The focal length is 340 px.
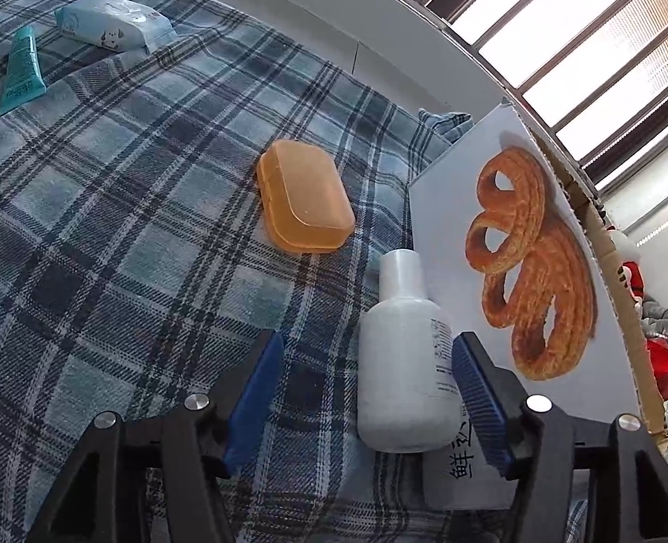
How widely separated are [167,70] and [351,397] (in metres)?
0.213

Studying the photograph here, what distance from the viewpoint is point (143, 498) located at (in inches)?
2.39

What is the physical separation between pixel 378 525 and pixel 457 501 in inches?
1.25

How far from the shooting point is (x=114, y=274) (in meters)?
0.104

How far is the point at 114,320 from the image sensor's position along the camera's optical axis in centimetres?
9.7

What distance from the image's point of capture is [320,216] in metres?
0.149

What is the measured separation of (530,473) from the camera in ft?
0.165

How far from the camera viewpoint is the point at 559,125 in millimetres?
490

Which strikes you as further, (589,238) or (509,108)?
(589,238)

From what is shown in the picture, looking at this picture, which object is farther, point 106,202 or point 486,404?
point 106,202

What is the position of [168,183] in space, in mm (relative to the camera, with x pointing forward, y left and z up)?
(134, 75, 38)

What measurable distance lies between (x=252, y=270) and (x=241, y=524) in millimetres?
98

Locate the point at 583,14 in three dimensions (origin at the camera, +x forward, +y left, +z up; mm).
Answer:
(307, -402, 421)

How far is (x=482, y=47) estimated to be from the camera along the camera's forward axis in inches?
16.09

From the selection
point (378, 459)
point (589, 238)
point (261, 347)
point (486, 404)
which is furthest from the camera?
point (589, 238)

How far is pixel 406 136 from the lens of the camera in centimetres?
27.5

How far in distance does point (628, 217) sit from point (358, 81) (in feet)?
2.677

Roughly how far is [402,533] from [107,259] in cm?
15.5

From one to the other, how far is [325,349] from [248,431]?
6.3 cm

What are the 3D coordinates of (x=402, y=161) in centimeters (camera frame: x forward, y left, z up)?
(25.5, -5.4, 8.8)

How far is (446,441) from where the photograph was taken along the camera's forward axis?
107mm

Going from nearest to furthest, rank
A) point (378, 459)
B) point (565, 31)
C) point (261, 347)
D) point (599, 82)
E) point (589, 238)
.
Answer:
point (261, 347) < point (378, 459) < point (589, 238) < point (565, 31) < point (599, 82)

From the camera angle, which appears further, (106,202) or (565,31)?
(565,31)
